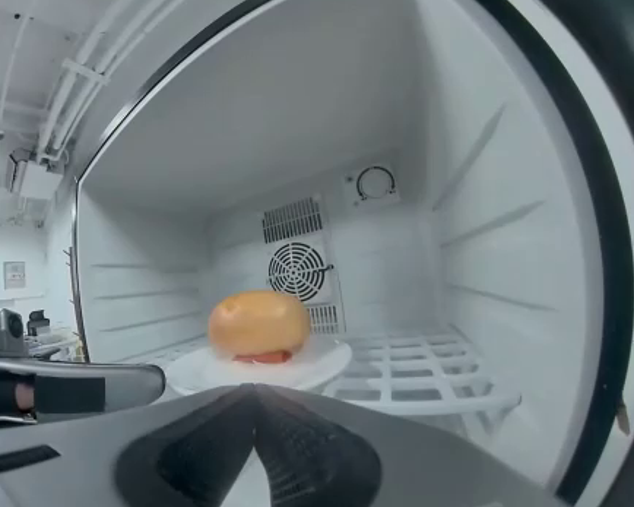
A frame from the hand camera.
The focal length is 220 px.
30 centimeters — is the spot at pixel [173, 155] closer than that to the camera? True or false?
true
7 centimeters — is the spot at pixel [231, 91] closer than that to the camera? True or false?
false
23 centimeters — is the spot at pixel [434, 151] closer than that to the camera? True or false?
true
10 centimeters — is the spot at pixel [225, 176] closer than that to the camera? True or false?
false
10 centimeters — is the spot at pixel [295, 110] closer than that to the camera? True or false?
false
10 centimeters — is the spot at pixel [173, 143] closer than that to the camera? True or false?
false
